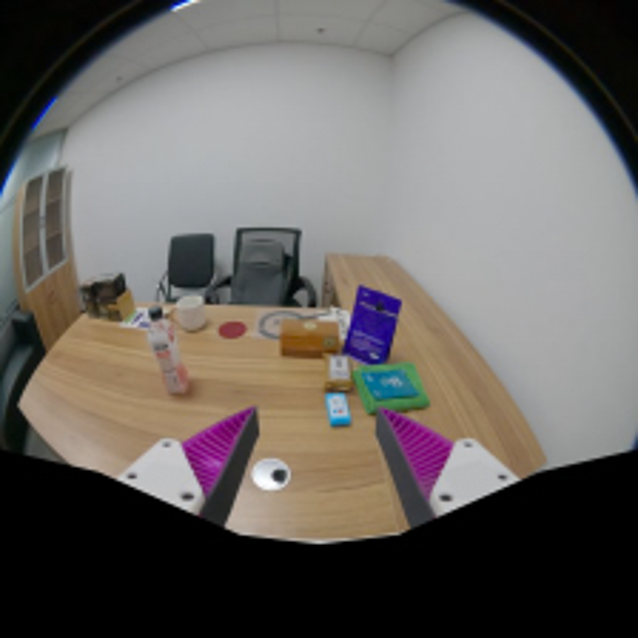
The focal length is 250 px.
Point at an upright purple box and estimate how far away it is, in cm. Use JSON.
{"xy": [374, 323], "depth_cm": 61.6}
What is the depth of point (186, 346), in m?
0.645
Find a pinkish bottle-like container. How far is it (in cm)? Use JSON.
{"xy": [175, 371], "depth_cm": 45.7}
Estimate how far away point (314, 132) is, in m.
1.449
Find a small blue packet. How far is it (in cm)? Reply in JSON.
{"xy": [337, 408], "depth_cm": 48.5}
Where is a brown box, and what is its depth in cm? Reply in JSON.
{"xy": [306, 337], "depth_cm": 62.5}
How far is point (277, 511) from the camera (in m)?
0.299
